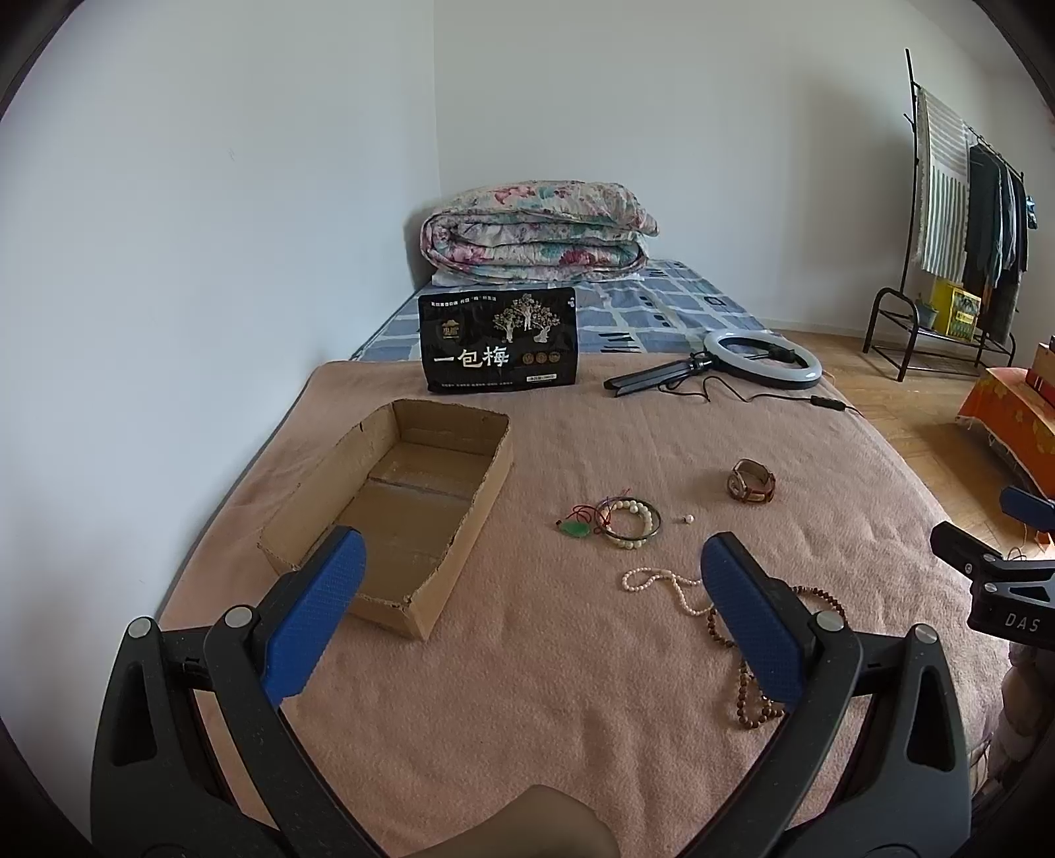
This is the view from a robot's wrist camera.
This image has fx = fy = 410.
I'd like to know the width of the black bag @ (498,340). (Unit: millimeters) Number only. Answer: 154
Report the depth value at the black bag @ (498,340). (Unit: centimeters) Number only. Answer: 59.4
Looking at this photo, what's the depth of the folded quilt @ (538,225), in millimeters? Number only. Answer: 1148
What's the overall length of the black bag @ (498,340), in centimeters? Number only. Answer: 23.5
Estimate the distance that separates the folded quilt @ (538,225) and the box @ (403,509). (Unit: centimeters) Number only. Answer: 101.9
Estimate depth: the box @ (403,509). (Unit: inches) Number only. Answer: 15.9
